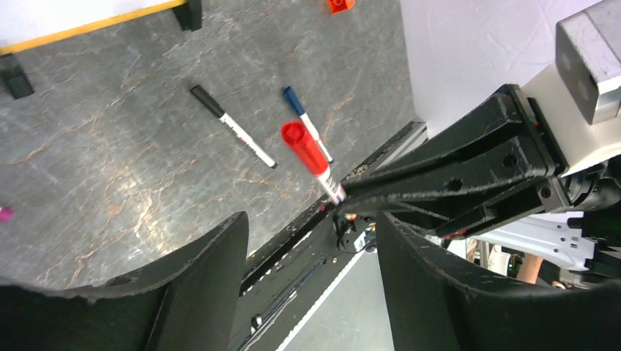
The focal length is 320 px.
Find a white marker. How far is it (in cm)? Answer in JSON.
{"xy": [201, 95], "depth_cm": 32.4}
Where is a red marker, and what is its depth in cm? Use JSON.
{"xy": [296, 135], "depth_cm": 14.7}
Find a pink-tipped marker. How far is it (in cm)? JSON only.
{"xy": [5, 211], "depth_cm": 22.1}
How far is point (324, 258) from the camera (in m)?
0.513
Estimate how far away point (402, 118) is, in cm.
69.1
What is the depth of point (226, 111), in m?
0.358
